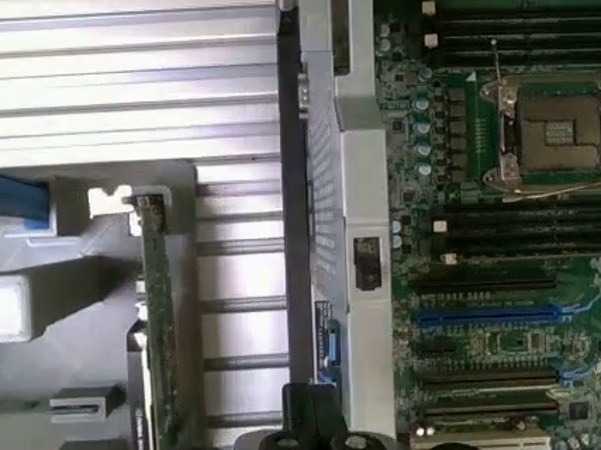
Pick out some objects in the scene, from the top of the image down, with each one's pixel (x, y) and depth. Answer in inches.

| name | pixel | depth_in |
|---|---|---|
| black RAM slot | [480, 281] | 13.9 |
| black RAM slot | [501, 377] | 14.0 |
| black RAM slot | [507, 405] | 14.0 |

